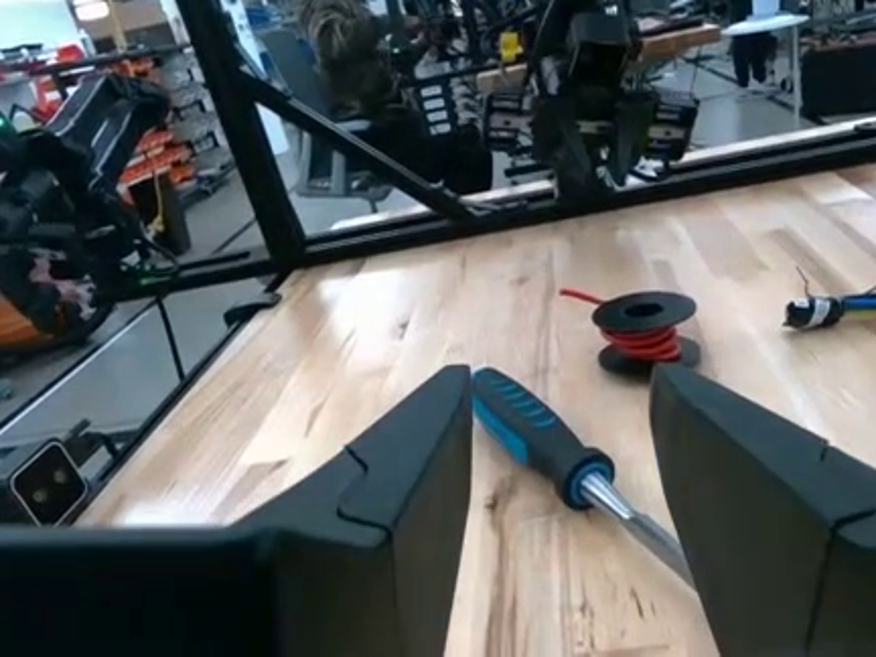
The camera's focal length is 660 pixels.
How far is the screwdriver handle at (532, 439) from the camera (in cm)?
35.7
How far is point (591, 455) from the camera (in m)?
0.326
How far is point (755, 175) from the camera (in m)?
0.721
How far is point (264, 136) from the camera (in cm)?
74.2
